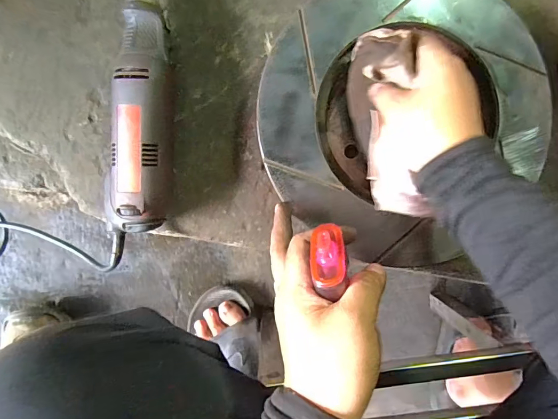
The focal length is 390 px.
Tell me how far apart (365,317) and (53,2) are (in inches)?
14.63

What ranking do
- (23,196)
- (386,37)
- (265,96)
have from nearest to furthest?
(386,37) → (265,96) → (23,196)

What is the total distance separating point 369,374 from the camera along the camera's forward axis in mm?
220

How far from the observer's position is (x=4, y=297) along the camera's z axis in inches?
23.54

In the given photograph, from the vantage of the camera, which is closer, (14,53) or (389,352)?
(14,53)

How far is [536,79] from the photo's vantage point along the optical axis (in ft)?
1.086

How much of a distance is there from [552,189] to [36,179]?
502 millimetres

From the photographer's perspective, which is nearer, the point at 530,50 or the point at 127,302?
the point at 530,50

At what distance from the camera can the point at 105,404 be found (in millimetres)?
254

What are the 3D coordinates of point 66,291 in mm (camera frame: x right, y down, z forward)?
(-314, 120, 605)

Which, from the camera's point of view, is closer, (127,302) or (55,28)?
(55,28)

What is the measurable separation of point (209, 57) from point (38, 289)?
0.450 metres

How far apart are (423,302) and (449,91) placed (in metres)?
0.445

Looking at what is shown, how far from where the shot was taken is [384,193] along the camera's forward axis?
31.3 cm

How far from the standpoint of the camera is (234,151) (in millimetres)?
369

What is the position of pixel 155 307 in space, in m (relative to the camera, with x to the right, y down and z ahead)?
(-0.186, 0.146, 0.611)

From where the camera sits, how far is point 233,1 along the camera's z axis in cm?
35.7

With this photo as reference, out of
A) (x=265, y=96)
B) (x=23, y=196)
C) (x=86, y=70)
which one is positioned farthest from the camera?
(x=23, y=196)

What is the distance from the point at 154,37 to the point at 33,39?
0.391ft

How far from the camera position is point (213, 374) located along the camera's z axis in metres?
0.309

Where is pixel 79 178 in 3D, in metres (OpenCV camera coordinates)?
(-0.181, -0.029, 0.364)

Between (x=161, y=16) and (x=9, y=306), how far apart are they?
1.665ft

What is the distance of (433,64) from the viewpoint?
0.265 meters
